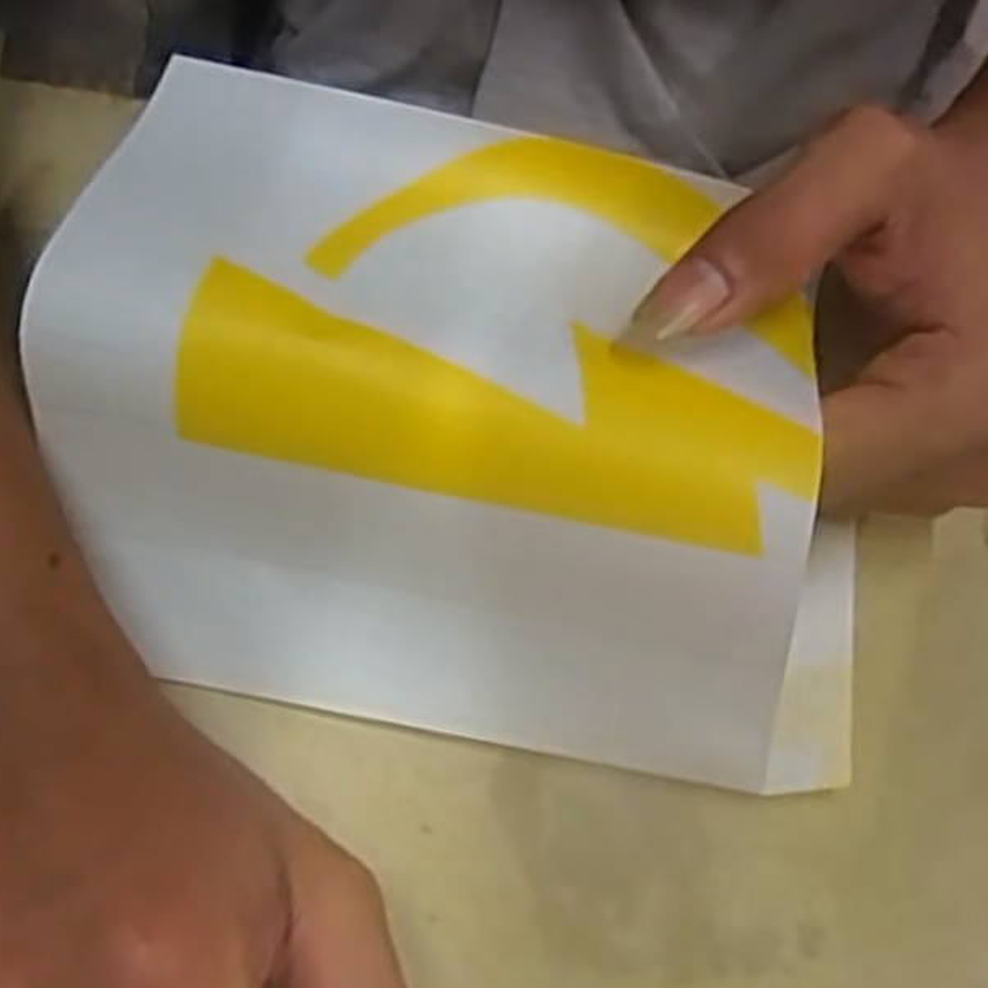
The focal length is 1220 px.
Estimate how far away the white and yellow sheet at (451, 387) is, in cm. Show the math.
Opposite edges: (21, 371), (850, 536)
Physical size ≈ 19.7 cm
Size in the image = √((850 - 21)² + (536 - 371)²) = 845 px
Distance from the camera = focal length × physical size / size in the image = 1220 × 19.7 / 845 = 28.4 cm
